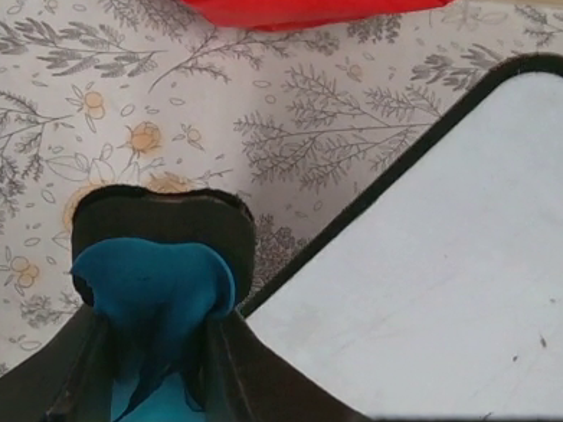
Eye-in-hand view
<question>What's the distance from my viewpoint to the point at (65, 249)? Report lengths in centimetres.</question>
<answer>33.3 centimetres.</answer>
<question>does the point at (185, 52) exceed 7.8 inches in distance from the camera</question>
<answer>Yes.</answer>
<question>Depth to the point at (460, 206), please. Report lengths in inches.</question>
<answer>9.7 inches.</answer>
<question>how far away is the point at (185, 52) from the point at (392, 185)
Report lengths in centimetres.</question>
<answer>18.7 centimetres.</answer>
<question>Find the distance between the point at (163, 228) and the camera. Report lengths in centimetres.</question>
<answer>11.4 centimetres.</answer>
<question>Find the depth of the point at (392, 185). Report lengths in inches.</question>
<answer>9.9 inches.</answer>
